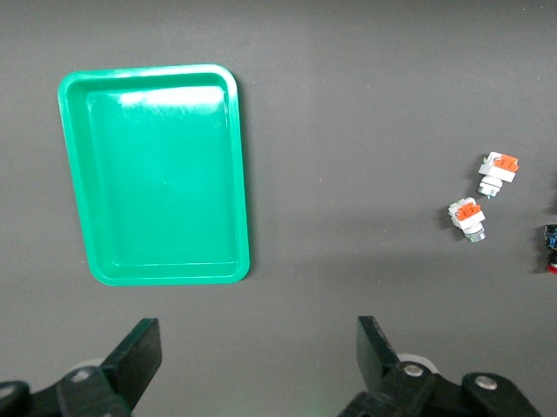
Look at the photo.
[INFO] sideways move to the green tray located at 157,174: 18.6 cm to the left
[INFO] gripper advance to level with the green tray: 37.9 cm
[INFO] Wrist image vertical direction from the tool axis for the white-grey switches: up
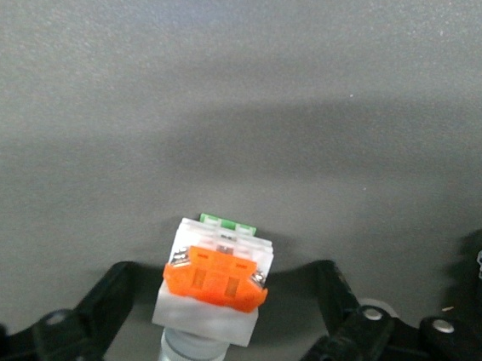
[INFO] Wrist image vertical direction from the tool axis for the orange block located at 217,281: up
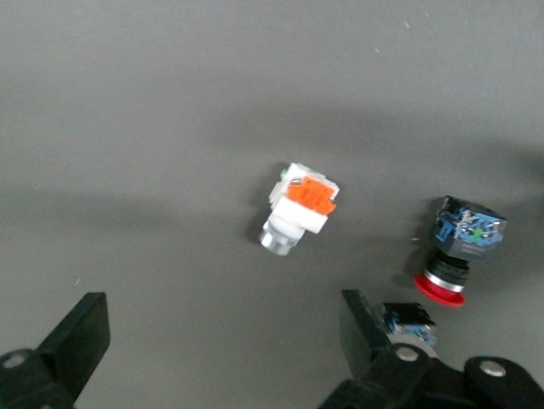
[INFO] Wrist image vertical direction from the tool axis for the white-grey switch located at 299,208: up
